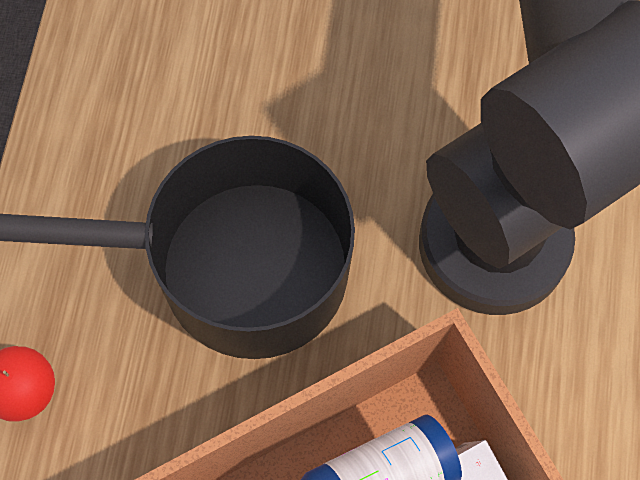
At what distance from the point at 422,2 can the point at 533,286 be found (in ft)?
1.039

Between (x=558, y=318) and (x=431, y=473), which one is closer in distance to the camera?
(x=431, y=473)

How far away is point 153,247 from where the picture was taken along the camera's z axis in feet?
3.026

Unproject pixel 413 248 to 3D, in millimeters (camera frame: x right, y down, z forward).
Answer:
(84, 8, 1000)

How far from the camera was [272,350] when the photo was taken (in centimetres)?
94.1

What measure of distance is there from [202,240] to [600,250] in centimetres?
35.7

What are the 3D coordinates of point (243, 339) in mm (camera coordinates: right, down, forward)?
(-62, 80, 899)

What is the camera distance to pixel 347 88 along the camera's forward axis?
1057mm

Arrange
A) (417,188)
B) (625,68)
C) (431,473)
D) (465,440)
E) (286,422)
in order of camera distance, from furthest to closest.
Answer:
(417,188) > (465,440) > (286,422) > (431,473) > (625,68)

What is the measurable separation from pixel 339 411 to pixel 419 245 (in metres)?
0.168

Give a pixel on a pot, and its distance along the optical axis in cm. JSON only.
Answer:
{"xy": [234, 244], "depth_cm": 99.6}

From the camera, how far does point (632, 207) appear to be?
3.332ft

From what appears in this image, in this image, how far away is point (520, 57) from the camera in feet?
3.511

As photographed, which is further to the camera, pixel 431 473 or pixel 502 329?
pixel 502 329

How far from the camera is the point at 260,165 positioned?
97.8 cm

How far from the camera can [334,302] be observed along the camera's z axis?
0.929 m

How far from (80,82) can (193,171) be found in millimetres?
185

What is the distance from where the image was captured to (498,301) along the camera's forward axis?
0.947m
